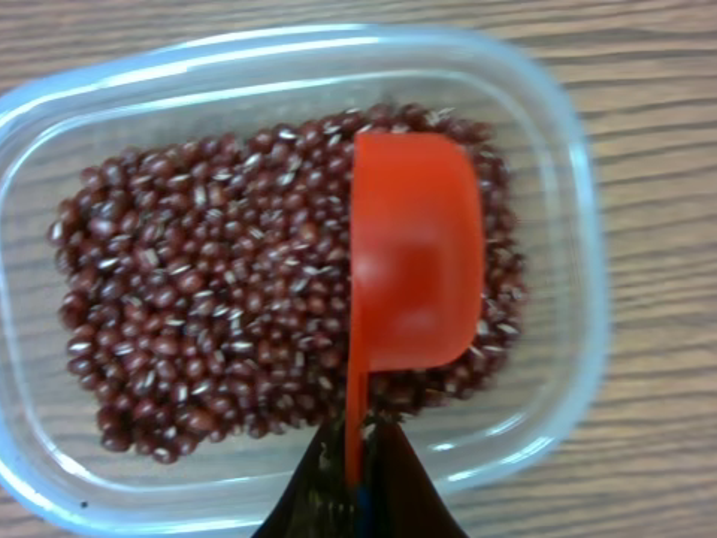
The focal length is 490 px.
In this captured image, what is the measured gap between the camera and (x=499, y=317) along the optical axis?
0.150 m

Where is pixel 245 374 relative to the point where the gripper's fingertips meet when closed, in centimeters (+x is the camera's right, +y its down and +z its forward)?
(-3.6, -0.4, 4.8)

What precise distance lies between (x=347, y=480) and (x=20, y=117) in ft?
0.355

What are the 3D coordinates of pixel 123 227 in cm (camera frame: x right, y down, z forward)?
(-6.9, -1.2, 14.4)

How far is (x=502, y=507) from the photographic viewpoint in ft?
0.657

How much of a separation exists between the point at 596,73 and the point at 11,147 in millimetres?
197

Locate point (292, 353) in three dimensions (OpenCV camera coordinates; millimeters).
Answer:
(-19, 25, 143)

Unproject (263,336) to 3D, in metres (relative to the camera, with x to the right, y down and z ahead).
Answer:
(-0.028, 0.020, 0.144)

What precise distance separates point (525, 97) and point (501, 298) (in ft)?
0.265

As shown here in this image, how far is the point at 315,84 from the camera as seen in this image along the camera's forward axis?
6.98 inches

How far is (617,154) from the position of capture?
0.626ft

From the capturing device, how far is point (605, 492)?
0.201 metres

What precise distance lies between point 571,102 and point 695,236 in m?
0.076

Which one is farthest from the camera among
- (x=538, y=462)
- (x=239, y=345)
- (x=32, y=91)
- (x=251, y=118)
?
(x=538, y=462)

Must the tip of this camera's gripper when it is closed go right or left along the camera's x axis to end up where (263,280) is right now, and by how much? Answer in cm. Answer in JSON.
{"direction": "left", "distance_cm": 3.1}

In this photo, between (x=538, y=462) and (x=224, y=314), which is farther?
(x=538, y=462)

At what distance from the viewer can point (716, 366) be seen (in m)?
0.198

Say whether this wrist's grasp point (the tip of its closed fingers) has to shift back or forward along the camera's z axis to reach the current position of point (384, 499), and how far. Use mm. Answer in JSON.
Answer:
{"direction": "back", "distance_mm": 32}

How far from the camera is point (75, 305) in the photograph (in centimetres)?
14.2

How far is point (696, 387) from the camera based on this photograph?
19.9 centimetres

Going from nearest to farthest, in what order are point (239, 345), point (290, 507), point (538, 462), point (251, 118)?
point (290, 507)
point (239, 345)
point (251, 118)
point (538, 462)

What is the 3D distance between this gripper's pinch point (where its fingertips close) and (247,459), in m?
0.115

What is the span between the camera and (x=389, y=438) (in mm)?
81

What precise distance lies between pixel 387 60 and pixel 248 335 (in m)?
0.110

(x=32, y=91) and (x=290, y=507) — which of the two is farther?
(x=32, y=91)

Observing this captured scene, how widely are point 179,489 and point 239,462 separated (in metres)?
0.025

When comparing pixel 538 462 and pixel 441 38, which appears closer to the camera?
pixel 441 38
